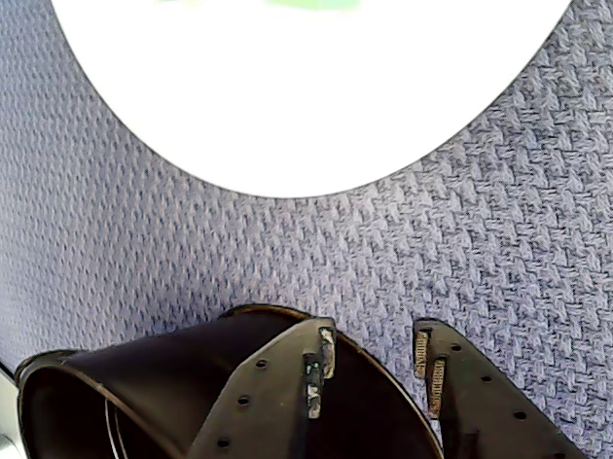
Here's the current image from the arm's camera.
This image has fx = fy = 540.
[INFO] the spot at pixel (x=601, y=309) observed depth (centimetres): 14.3
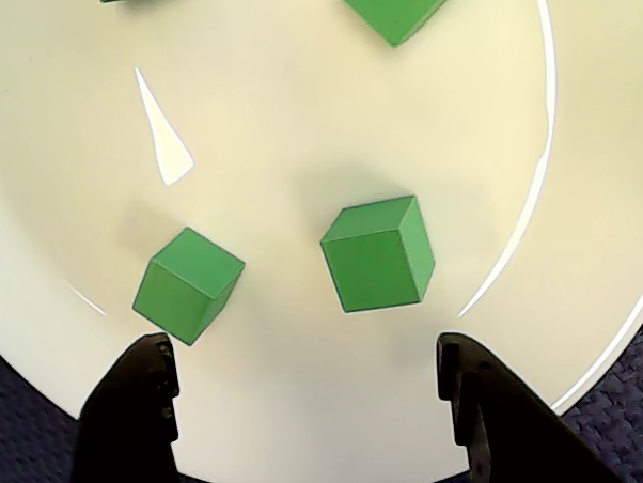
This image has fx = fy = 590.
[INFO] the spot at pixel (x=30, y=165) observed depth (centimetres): 17.7
